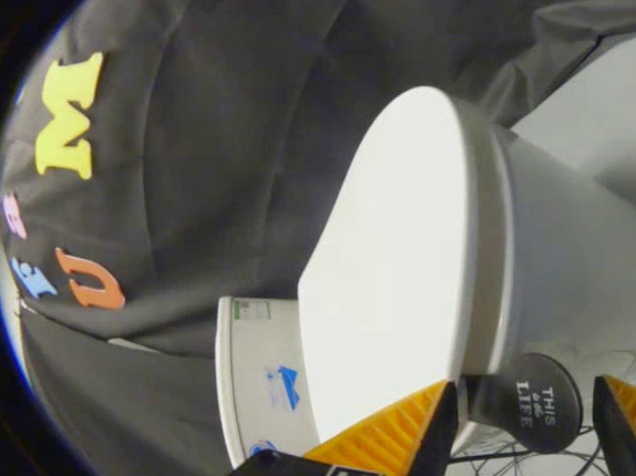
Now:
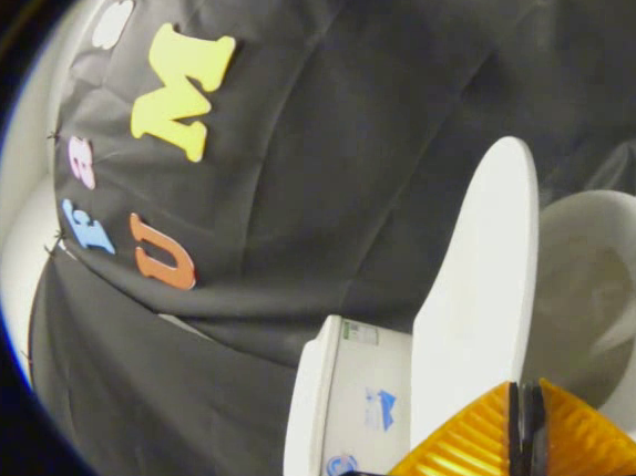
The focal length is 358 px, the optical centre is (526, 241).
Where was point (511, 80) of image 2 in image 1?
[374, 18]
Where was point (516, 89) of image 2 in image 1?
[382, 26]
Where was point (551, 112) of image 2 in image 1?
[423, 42]
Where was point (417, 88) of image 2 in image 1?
[277, 46]
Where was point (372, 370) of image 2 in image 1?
[269, 346]
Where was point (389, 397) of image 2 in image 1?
[290, 373]
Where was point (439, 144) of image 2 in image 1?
[308, 97]
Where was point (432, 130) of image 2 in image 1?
[299, 84]
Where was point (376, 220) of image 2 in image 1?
[265, 189]
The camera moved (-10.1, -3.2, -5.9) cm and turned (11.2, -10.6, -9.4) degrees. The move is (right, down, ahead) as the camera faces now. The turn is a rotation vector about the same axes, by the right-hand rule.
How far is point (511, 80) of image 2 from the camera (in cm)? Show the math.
In image 1: (374, 18)
Lens distortion: too large to triangulate
Depth: about 80.6 cm
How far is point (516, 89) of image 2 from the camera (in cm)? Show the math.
In image 1: (382, 26)
Lens distortion: too large to triangulate
Depth: about 82.5 cm
